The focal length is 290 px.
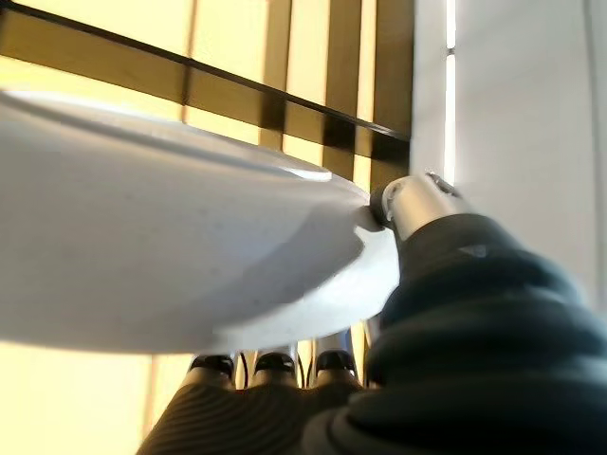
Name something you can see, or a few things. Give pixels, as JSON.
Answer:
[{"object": "plate", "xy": [162, 257]}]

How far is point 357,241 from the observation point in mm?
100

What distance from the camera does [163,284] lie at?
7.8cm
